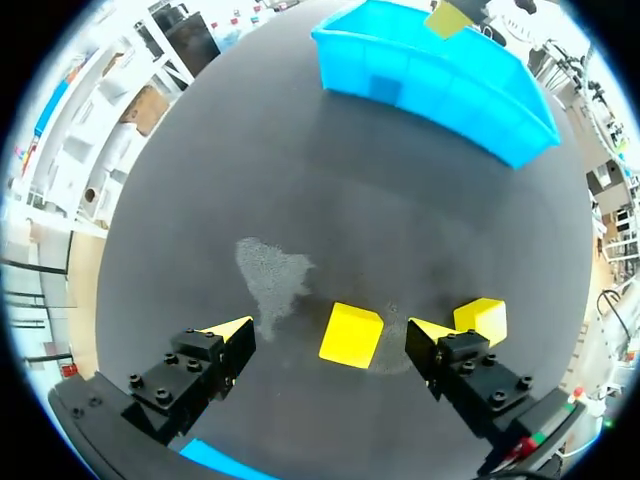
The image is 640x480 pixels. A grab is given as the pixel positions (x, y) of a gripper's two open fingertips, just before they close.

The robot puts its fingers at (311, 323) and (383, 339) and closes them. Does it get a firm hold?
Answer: Yes

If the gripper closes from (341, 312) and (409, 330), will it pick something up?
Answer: No

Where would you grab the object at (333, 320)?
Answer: [[311, 319], [385, 338]]

